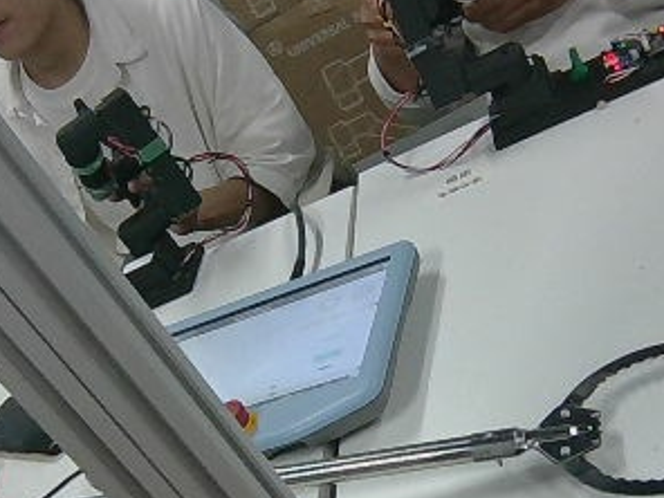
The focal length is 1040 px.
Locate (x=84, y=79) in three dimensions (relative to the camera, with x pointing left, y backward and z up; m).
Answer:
(0.341, -1.479, 0.232)

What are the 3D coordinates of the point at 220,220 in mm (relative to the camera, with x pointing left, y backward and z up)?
(133, -1261, 33)

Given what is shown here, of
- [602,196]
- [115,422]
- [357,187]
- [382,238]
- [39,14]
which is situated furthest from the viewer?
[39,14]

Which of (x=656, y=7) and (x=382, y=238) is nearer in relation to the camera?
(x=382, y=238)

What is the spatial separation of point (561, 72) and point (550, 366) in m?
0.407

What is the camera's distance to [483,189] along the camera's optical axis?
1.001 meters

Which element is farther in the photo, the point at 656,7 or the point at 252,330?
the point at 656,7

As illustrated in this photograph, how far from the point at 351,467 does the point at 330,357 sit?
143 millimetres

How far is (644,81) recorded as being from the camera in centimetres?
100.5

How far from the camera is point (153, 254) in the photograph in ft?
3.800

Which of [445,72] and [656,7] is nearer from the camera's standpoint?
[445,72]

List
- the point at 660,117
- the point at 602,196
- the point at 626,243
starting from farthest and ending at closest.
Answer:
1. the point at 660,117
2. the point at 602,196
3. the point at 626,243

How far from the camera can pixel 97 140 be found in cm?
114.8

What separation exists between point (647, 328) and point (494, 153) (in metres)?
0.359

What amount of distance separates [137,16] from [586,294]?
882 millimetres

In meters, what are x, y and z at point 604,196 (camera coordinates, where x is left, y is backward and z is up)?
(-0.230, -0.887, 0.044)

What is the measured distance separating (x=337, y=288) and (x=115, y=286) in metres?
0.520

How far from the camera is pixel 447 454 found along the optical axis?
2.223 feet

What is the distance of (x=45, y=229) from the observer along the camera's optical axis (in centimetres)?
38.3

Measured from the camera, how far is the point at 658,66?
1002 millimetres

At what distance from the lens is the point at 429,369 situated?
2.682 ft

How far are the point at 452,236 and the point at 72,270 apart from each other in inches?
23.95

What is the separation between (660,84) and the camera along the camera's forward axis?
993mm
